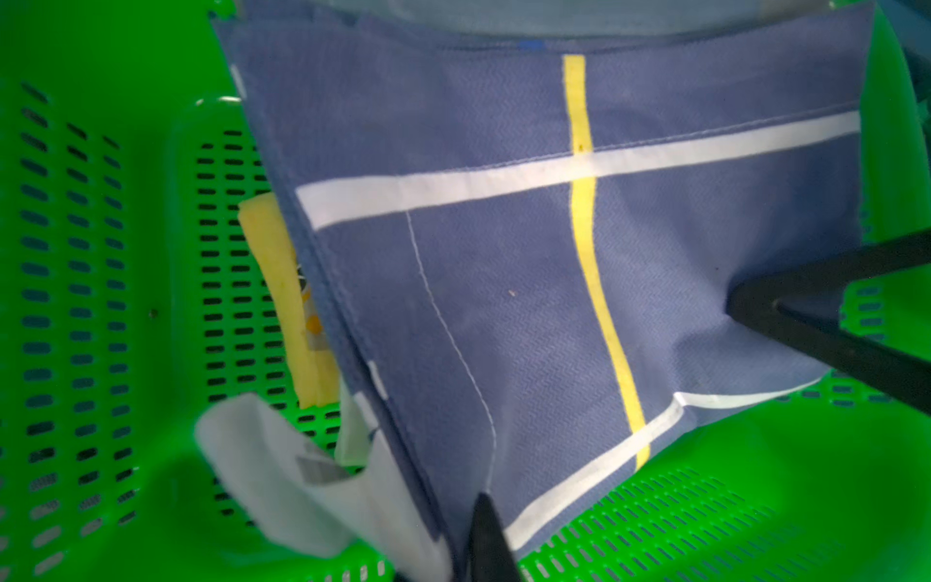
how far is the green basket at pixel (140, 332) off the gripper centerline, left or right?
left by 128 millimeters
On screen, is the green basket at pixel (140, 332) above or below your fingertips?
above
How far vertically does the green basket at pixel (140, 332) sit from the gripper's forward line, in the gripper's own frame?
up by 18 millimeters
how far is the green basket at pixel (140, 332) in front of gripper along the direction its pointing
about 48 millimeters
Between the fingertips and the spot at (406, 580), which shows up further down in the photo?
the spot at (406, 580)
